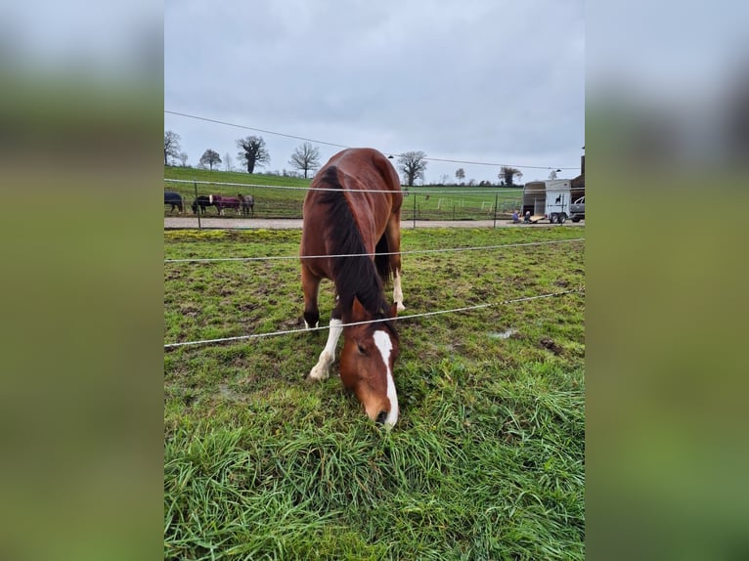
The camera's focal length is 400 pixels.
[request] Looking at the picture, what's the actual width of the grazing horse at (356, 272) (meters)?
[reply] 0.60 metres
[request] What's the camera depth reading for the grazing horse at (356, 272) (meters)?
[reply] 2.31 metres.
